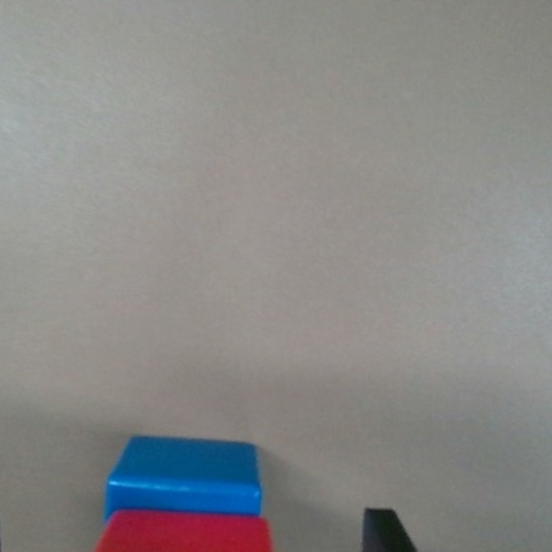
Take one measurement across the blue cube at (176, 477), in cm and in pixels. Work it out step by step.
Actual size: about 5.0 cm
Opposite edges: (107, 480), (259, 474)
Size in the image = sqrt((259 - 107)^2 + (480 - 474)^2) = 152 px
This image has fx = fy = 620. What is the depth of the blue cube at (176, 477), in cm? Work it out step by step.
Depth = focal length * actual size / size in the image = 620 * 5.0 / 152 = 20.4 cm
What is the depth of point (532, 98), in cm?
23.5
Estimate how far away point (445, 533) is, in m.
0.245
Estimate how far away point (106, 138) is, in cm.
23.5
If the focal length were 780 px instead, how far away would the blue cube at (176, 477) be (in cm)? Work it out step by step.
Depth = focal length * actual size / size in the image = 780 * 5.0 / 152 = 25.7 cm
